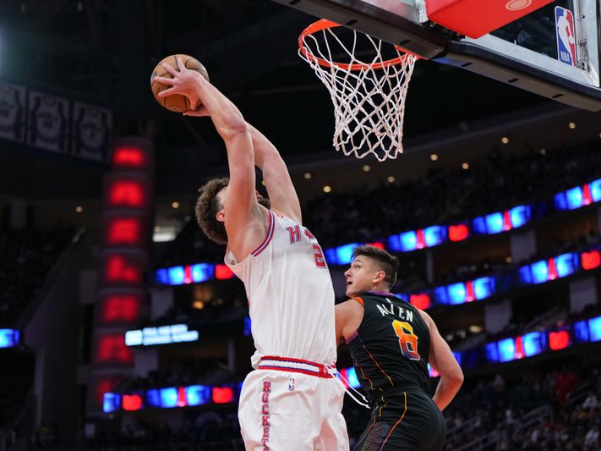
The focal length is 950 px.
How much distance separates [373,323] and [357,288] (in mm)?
313

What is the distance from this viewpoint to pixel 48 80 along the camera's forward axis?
37749 mm

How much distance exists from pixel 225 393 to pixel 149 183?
9.67 m

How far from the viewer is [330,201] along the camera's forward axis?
40175 millimetres

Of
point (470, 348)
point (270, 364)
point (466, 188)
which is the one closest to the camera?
point (270, 364)

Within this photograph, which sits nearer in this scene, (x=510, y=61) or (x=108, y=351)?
(x=510, y=61)

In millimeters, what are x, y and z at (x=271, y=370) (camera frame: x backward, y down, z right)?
(-4541, 694, -138)

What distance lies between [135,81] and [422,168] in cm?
1263

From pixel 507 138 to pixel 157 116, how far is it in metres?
13.9

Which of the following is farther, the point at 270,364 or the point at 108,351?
the point at 108,351

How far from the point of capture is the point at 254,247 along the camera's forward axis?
15.2 feet

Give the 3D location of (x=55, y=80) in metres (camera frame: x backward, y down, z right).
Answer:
(-39.53, -6.02, -10.21)

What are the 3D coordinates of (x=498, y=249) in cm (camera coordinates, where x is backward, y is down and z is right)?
(-3560, 89, 746)

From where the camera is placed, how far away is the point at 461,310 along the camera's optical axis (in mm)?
34556

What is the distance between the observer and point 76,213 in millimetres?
43878

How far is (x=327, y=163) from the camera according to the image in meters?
39.8

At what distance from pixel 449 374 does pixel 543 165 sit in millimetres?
29908

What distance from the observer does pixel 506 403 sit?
26.3 meters

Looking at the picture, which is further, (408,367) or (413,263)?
(413,263)

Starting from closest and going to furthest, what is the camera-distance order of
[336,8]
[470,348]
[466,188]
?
[336,8] < [470,348] < [466,188]

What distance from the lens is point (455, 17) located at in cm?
593

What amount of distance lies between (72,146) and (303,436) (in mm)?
32484

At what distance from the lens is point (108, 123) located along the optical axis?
36.6 meters
